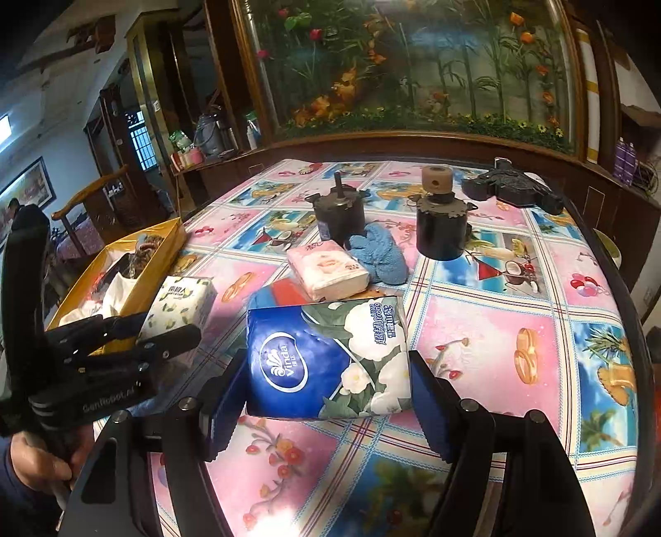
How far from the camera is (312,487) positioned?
11.9cm

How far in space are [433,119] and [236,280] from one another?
1.258 metres

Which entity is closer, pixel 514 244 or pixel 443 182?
pixel 443 182

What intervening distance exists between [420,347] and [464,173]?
461 mm

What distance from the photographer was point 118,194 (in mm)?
2987

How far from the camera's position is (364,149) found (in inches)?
47.10

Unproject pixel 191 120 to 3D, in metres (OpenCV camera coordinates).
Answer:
(-1.247, -1.528, 1.738)

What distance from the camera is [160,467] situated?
0.129 meters

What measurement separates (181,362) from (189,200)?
234.2 centimetres

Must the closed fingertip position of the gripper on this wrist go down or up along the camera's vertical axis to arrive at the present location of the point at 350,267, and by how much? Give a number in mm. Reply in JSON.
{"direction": "up", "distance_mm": 53}

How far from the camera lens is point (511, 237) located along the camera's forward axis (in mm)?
265

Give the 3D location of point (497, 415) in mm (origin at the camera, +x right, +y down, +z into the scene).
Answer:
(59, 45, 64)

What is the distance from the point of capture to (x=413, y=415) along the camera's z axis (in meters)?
0.145

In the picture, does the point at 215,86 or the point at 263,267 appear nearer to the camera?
the point at 263,267

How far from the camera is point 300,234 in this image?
13.93 inches

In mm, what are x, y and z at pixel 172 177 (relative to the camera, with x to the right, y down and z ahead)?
(-1469, -1030, 1938)

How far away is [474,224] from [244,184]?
0.548 metres

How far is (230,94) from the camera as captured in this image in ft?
4.184

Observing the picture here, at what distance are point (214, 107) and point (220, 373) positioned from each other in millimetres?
2162

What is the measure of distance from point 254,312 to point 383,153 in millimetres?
1295

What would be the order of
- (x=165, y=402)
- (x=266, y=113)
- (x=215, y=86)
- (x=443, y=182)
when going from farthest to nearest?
1. (x=215, y=86)
2. (x=266, y=113)
3. (x=443, y=182)
4. (x=165, y=402)

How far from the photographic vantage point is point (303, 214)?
409mm

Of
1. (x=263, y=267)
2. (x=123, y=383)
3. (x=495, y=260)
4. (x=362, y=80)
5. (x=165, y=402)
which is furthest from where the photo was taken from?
(x=362, y=80)

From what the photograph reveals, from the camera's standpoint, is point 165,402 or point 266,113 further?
point 266,113

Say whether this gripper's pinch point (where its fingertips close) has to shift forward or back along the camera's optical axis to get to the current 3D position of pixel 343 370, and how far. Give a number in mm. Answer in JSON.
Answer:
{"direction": "back", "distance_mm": 30}

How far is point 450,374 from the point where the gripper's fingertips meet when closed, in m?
0.098

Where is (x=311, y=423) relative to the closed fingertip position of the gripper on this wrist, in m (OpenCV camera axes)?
(-0.011, 0.058, 0.026)
